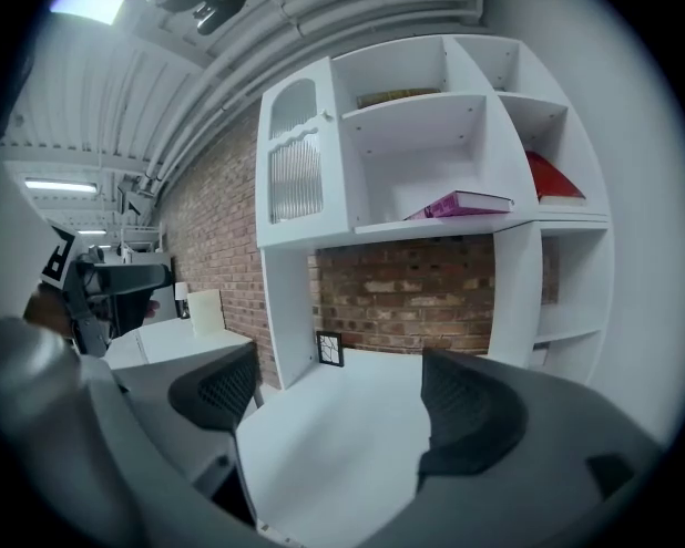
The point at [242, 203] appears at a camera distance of 94.5 cm.
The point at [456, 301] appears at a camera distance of 56.3 cm.
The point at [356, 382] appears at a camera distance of 56.2 cm.
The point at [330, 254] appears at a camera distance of 73.6 cm.
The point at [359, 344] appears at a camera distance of 72.9 cm.
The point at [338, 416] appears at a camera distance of 40.8 cm.
